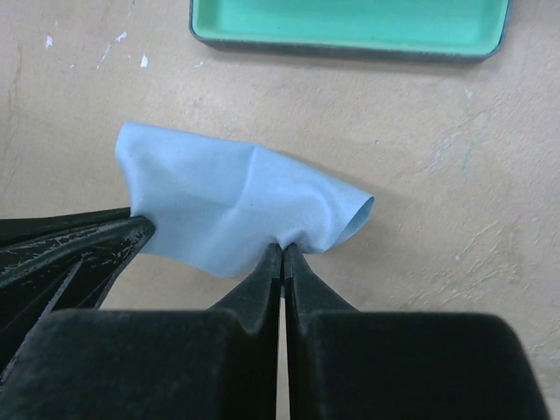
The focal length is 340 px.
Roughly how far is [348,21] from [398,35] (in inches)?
1.10

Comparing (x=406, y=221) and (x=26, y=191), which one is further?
(x=26, y=191)

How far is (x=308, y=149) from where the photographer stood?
0.20 metres

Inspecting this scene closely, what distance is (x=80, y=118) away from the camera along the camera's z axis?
0.23 m

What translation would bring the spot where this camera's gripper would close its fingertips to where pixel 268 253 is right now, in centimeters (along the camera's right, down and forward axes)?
(-0.6, -0.1, -1.9)

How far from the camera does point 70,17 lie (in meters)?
0.22

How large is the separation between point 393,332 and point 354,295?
0.607 ft

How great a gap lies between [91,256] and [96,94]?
13.5cm

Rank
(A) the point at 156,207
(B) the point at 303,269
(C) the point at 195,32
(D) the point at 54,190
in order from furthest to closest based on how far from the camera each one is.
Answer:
(D) the point at 54,190 → (C) the point at 195,32 → (A) the point at 156,207 → (B) the point at 303,269

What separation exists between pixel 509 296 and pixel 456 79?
125 millimetres

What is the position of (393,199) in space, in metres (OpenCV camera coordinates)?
(0.062, -0.008, 0.198)

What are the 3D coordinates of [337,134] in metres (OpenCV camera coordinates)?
(0.030, -0.046, 0.198)

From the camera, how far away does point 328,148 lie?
201 mm

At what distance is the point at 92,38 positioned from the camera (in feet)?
0.72

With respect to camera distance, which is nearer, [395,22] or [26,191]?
[395,22]

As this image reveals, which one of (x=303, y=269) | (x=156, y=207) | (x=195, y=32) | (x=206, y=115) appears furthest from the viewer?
(x=206, y=115)

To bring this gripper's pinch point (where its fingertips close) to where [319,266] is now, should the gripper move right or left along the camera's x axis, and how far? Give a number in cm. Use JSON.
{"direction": "right", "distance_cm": 2.2}

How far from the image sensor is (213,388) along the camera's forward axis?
0.03 meters

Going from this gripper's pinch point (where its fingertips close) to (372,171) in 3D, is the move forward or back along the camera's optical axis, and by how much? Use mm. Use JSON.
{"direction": "forward", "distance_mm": 48}

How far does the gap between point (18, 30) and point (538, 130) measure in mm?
326

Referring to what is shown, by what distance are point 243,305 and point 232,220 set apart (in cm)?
7.8

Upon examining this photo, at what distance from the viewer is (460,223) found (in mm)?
192

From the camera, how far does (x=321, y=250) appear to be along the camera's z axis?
14.6cm

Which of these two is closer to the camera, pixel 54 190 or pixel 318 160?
pixel 318 160

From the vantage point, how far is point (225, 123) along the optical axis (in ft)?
0.69

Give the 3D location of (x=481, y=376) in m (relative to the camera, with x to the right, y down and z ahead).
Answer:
(0.018, 0.015, 0.031)

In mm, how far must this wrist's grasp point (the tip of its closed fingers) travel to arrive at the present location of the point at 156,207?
65
